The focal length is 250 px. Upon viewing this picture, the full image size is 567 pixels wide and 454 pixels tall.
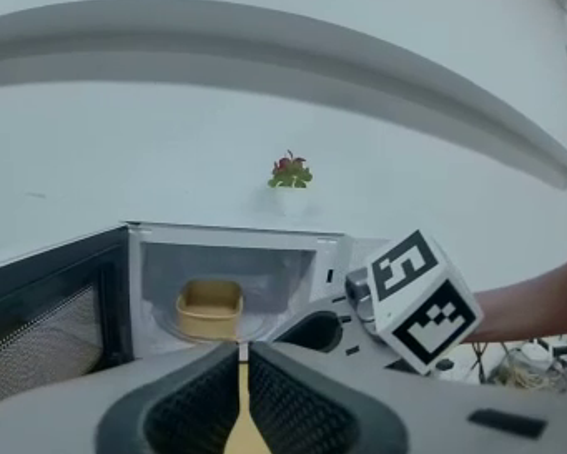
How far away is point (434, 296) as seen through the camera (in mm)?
152

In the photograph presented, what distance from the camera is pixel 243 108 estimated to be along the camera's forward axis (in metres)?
0.65

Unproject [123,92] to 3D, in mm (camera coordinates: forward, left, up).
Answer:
(555, 436, 382)

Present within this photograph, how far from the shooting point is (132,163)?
59.3 centimetres

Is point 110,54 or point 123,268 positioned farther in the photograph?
point 110,54

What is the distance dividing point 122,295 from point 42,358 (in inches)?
5.92

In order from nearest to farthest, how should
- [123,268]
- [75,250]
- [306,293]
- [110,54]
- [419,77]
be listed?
[75,250] → [123,268] → [306,293] → [110,54] → [419,77]

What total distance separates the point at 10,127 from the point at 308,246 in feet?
3.07

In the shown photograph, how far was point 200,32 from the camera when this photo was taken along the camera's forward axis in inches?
22.10

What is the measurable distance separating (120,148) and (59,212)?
27.2cm

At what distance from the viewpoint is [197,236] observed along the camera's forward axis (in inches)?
13.81

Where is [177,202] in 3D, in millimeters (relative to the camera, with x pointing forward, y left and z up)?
(641, 290, 68)

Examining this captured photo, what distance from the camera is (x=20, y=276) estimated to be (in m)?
0.12

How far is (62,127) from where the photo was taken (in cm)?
51.8

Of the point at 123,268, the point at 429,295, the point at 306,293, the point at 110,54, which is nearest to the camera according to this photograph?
the point at 429,295

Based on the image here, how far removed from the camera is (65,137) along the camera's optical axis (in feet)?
1.73

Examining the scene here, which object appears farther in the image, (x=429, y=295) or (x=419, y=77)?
(x=419, y=77)

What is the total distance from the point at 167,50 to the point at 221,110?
9.77 inches

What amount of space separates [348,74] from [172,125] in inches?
22.20

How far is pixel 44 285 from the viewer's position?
0.486 feet

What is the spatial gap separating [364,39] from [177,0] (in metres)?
0.49

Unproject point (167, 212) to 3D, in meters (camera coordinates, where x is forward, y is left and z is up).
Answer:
(0.637, 0.318, 0.040)
